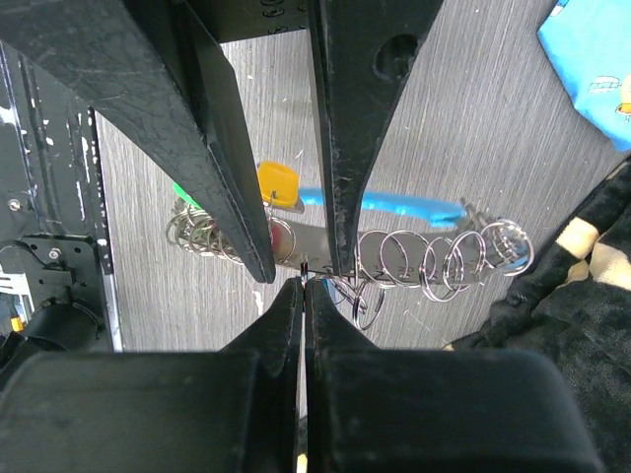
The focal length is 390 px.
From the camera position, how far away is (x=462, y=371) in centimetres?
3.3

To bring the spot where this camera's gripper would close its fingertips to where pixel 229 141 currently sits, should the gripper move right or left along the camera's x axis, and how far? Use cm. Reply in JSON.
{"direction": "left", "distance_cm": 1.7}

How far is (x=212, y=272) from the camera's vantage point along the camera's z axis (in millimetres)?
405

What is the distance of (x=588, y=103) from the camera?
12.87 inches

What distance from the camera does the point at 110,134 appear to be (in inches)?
13.13

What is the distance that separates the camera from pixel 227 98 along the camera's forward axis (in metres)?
0.103

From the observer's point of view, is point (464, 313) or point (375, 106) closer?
point (375, 106)

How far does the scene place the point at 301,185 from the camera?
0.366m

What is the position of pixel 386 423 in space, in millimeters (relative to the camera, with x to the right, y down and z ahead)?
(6, 15, 31)

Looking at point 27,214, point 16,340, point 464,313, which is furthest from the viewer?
point 464,313

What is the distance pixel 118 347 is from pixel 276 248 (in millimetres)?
374

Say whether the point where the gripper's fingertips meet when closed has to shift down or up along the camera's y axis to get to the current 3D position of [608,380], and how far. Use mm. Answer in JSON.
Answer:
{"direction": "down", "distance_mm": 96}

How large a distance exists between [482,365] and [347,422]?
0.013 meters

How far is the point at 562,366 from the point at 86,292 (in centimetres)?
46.9

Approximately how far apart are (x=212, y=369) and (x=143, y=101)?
5.5cm

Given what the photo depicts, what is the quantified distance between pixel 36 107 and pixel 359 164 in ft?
1.123

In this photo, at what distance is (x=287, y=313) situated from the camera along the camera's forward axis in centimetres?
10.5

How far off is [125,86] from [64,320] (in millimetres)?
387

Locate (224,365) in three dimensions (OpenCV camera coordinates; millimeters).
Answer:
(-8, 11, 34)

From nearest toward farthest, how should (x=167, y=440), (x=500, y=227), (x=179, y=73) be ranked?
(x=167, y=440)
(x=179, y=73)
(x=500, y=227)

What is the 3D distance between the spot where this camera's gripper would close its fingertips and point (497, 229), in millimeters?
86

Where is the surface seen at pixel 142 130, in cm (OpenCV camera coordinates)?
(-3.3, -2.2, 7.5)

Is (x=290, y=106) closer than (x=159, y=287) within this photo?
Yes

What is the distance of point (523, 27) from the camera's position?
1.028 ft

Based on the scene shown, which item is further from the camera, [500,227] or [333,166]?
[500,227]

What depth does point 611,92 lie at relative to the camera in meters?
0.318

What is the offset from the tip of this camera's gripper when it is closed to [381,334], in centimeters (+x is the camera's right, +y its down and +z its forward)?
(8.6, 9.3, 31.0)
